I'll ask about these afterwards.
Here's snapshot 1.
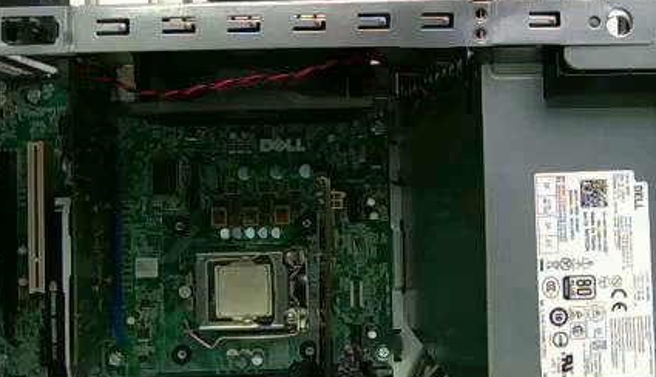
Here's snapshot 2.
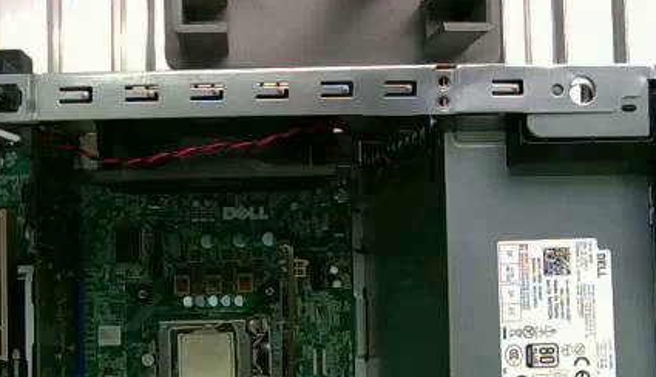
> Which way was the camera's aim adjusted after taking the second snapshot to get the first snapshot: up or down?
Down.
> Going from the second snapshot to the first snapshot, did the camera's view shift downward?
Yes.
